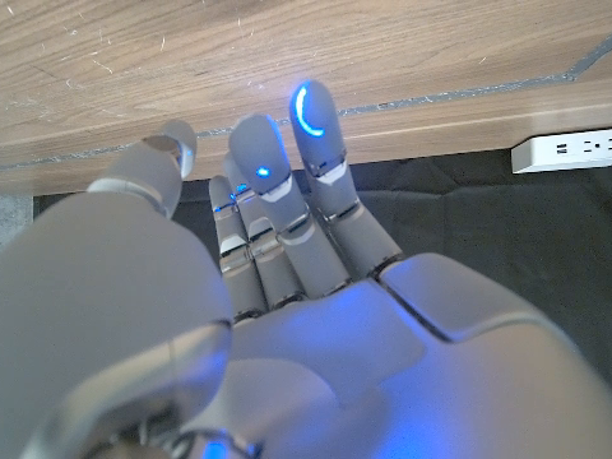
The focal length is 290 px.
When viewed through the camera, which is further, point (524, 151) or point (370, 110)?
point (524, 151)

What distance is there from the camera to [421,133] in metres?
0.46

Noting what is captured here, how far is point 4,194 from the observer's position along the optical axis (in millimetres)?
770

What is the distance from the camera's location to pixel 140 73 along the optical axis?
26.0 cm

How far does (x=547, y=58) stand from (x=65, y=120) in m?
0.53

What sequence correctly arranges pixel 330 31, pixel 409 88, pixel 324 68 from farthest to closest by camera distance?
pixel 409 88 > pixel 324 68 > pixel 330 31

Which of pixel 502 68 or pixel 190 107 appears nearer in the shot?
pixel 502 68

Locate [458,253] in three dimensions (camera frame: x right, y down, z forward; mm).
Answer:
(295, 43, 584)

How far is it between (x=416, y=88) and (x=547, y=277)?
0.45 meters

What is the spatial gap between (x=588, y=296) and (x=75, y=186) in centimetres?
114.2

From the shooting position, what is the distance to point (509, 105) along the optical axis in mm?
382

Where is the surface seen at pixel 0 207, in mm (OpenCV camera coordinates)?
(-907, -61, 774)

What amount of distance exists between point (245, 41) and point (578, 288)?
662mm

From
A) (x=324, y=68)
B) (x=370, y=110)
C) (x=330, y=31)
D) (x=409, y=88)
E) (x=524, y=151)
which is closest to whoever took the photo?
(x=330, y=31)

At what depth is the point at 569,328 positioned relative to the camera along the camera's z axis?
21.45 inches

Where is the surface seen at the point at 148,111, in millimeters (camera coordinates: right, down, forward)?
(-193, -132, 335)

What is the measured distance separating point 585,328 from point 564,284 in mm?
74

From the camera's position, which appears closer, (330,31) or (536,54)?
(330,31)

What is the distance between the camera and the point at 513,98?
1.195ft

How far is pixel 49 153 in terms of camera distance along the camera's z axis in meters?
0.46

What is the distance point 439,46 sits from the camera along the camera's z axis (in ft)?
0.84

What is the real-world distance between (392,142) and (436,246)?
22.4 cm

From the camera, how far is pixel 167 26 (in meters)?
0.21
